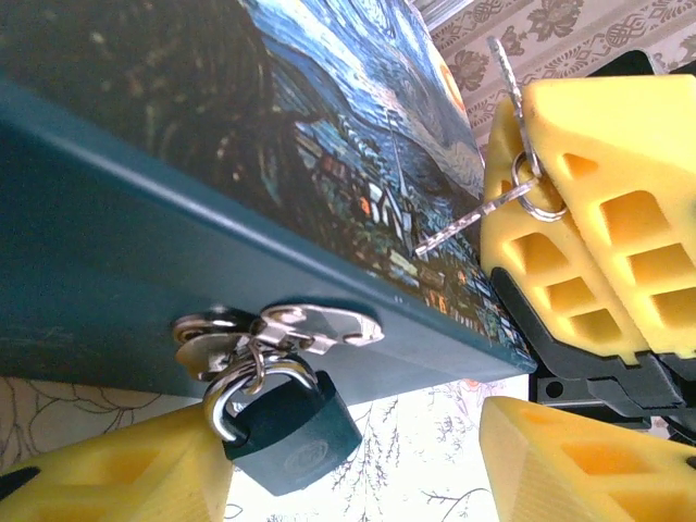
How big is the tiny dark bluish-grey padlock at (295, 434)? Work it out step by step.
Actual size ~ 2.1 cm
Edge pixels: (237, 465), (346, 407)
Size in pixels = sqrt((346 - 237)**2 + (465 - 407)**2) = 123 px
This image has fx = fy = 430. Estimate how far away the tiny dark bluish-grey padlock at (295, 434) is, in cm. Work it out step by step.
Distance = focal length * actual size / size in pixels = 430 * 2.1 / 123 = 7.3 cm
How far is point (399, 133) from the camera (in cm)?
9.0
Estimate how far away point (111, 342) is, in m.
0.069
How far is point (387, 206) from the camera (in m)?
0.071
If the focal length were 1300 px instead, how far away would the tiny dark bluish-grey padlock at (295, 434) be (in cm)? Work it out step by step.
Distance = focal length * actual size / size in pixels = 1300 * 2.1 / 123 = 22.2 cm
